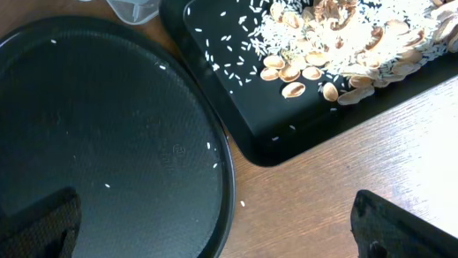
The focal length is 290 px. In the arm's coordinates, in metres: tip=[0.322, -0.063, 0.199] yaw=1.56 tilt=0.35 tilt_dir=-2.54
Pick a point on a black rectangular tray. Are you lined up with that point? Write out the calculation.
Black rectangular tray: at (276, 125)
Going straight down, the gripper lands at: (257, 105)
Error right in the picture ≈ 0.020 m
Error up in the picture ≈ -0.020 m
Picture right, in the arm's axes = (cos(yaw), sin(yaw)) = (cos(1.56), sin(1.56)) = (0.011, 1.000)
Picture up, in the arm's axes = (-sin(yaw), cos(yaw)) = (-1.000, 0.011)
Move = error right * picture right + error up * picture up = 0.020 * (0.011, 1.000) + (-0.020) * (-1.000, 0.011) = (0.020, 0.020) m
Goal = tip + move = (0.322, -0.063) + (0.020, 0.020) = (0.342, -0.043) m
Distance to move = sqrt(0.020^2 + 0.020^2) = 0.028 m
Lined up (within 0.02 m)? 0.028 >= 0.02, so no
